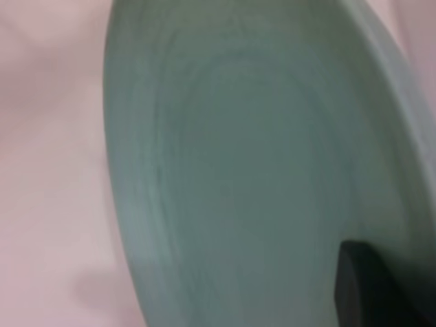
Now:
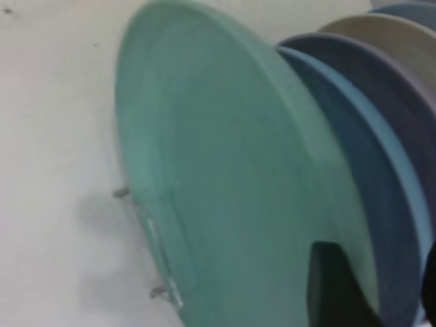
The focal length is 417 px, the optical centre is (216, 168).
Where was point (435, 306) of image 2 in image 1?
on the gripper
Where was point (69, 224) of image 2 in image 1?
out of view
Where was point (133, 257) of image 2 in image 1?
out of view
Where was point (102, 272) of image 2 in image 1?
out of view
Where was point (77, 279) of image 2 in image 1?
out of view
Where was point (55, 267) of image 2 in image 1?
out of view
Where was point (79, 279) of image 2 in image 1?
out of view
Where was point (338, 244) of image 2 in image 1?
on the gripper
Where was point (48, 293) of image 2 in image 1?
out of view
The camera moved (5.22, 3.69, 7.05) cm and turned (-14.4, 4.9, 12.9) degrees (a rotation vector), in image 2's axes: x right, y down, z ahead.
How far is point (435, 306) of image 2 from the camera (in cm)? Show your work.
Same point in image 1: it moves with the camera, so can't triangulate
Estimated depth ≈ 12.2 cm
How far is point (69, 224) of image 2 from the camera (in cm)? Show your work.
Same point in image 1: out of view, so can't triangulate
Estimated depth ≈ 32.6 cm
